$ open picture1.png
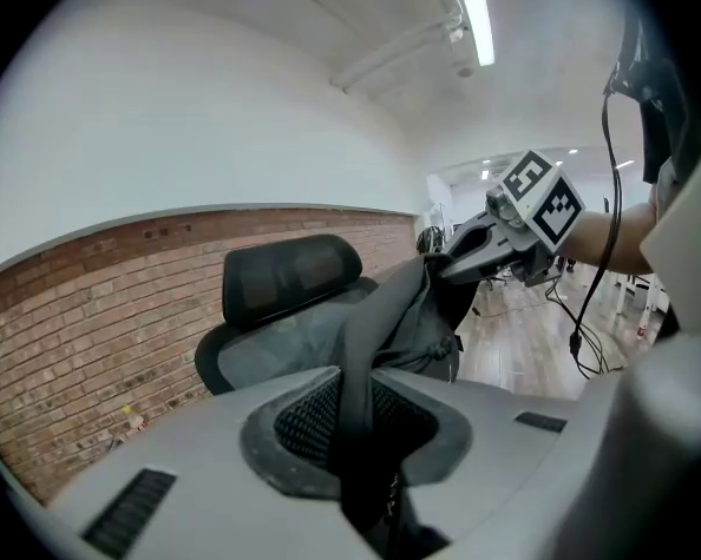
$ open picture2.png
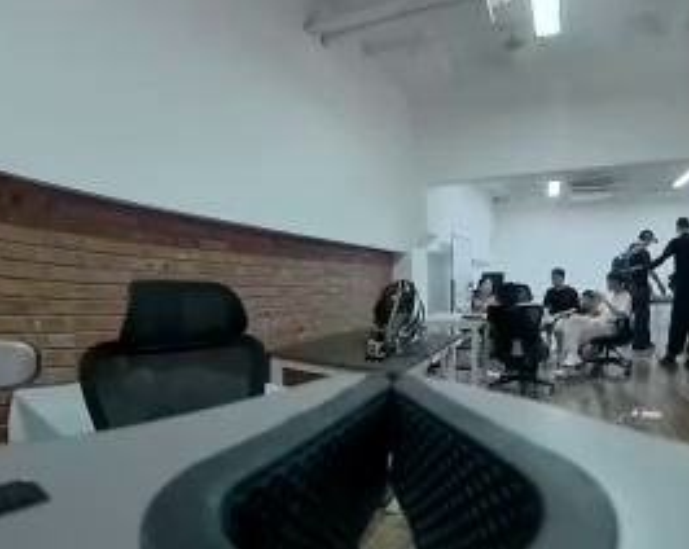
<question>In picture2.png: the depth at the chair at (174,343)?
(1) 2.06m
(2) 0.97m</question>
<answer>2</answer>
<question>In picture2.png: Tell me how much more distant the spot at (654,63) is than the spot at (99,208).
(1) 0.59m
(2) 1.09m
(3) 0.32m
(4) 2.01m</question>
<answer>2</answer>
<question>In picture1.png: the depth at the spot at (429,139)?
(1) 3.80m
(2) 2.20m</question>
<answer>2</answer>
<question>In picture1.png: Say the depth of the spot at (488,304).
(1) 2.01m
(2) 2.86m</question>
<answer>1</answer>
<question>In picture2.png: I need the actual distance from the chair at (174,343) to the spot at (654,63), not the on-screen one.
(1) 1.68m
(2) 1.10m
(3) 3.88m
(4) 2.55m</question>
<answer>3</answer>
